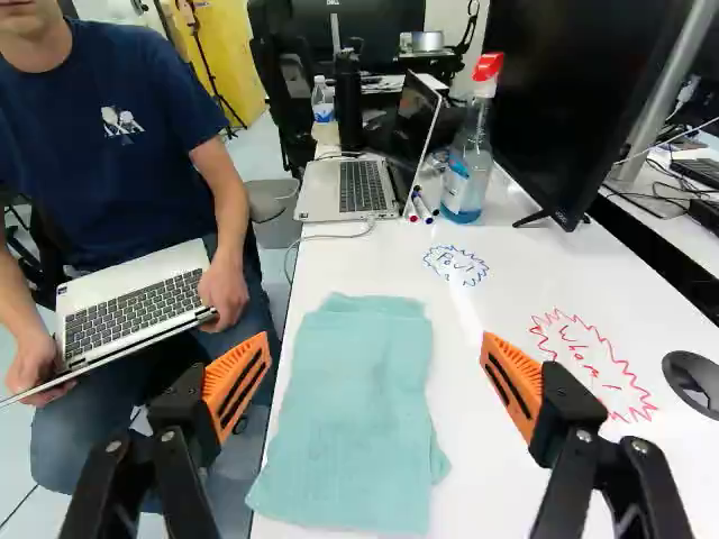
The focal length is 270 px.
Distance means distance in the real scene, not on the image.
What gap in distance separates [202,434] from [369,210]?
510 mm

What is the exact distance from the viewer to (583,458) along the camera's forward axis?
0.094m

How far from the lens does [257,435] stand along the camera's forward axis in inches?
37.68

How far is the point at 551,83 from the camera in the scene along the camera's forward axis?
0.449 metres

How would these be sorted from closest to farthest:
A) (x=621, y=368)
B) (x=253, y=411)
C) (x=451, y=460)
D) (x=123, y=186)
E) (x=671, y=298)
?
(x=451, y=460) → (x=621, y=368) → (x=671, y=298) → (x=123, y=186) → (x=253, y=411)

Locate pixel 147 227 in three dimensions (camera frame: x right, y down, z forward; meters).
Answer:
(-0.482, -0.115, 0.579)

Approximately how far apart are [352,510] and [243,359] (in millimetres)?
171

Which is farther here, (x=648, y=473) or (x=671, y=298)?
(x=671, y=298)

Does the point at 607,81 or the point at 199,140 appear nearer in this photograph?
the point at 607,81

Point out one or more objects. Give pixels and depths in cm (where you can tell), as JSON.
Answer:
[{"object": "large monitor", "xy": [584, 101], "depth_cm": 38.9}, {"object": "black disc", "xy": [692, 380]}, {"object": "spray bottle", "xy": [467, 180], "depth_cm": 48.7}, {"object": "open laptop", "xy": [351, 189], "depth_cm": 64.5}, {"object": "green towel", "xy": [354, 410], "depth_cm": 27.5}]

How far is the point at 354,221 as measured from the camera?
56.3 centimetres

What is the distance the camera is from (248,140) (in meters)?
3.308

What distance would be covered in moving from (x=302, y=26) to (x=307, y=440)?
4.019ft

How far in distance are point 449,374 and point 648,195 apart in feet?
2.214

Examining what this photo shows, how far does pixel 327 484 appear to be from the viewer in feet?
0.753

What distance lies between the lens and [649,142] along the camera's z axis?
568 mm

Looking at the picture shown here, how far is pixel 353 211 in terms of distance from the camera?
0.571 metres

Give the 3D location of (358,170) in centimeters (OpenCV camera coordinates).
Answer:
(-2.8, -29.7, 72.4)
